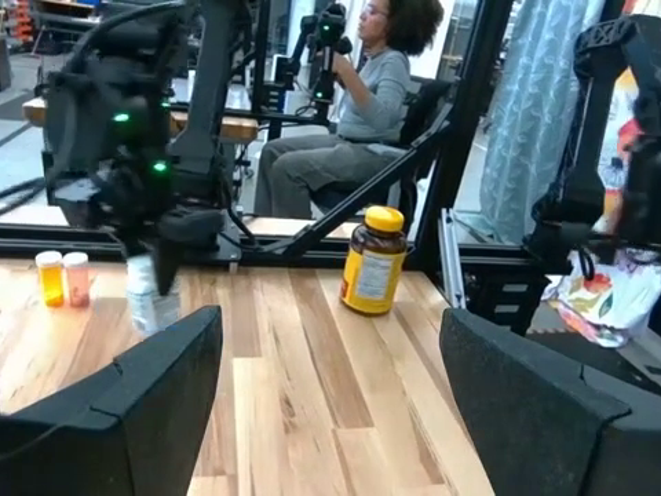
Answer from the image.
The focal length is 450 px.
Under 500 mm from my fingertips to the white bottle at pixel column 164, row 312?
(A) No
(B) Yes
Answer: (B)
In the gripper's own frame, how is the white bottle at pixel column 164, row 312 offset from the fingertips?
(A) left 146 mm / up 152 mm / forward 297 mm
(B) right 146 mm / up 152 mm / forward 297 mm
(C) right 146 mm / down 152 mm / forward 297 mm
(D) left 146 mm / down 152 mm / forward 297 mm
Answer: (D)
